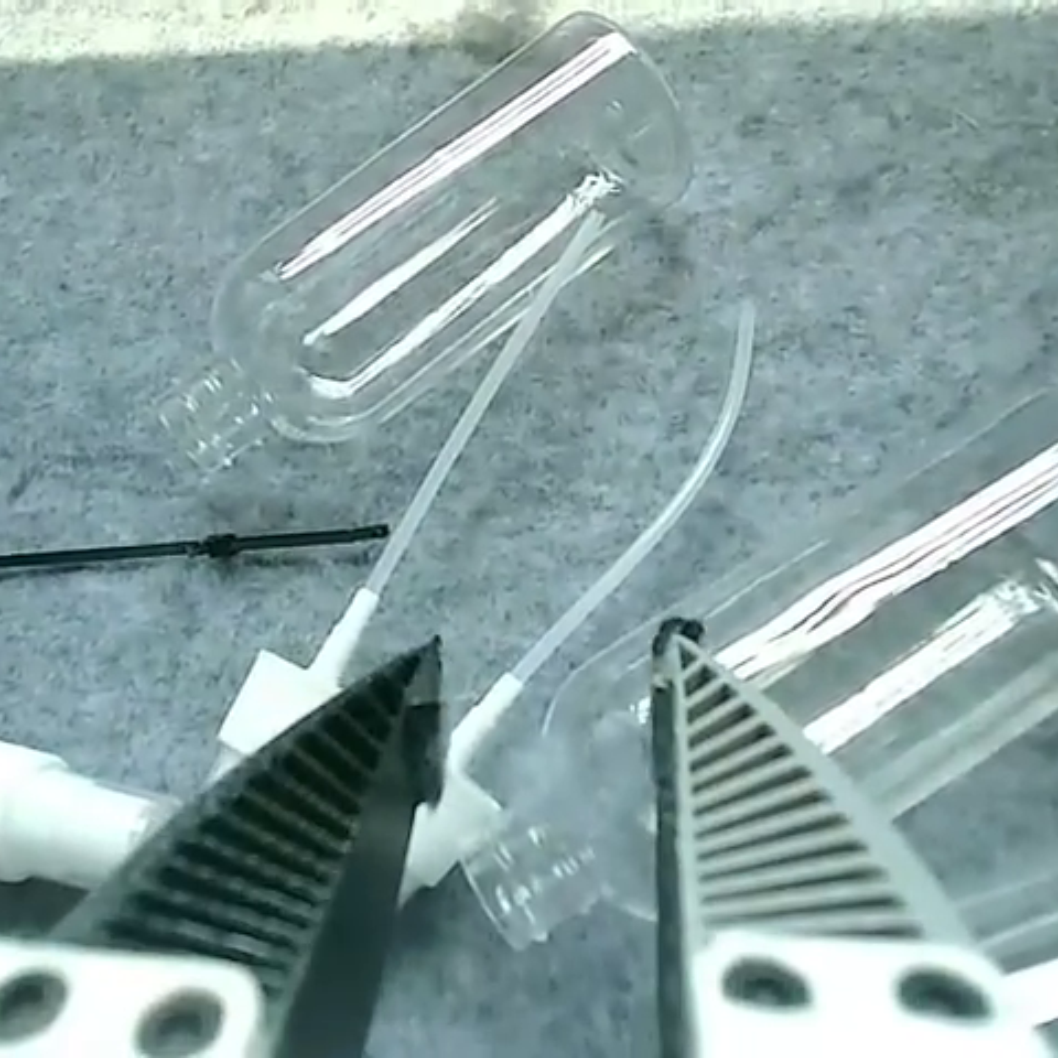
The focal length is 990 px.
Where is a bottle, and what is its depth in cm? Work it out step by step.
Position in the image: (373, 292)
Opposite edges: (174, 440), (662, 81)
Span in the image = √((662 - 174)² + (440 - 81)²) = 606 px
Physical span ≈ 13.6 cm
Distance from the camera = focal length · physical span / span in the image = 990 · 13.6 / 606 = 22.2 cm
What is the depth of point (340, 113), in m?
0.243
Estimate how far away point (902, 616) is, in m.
0.168
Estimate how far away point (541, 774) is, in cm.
16.8
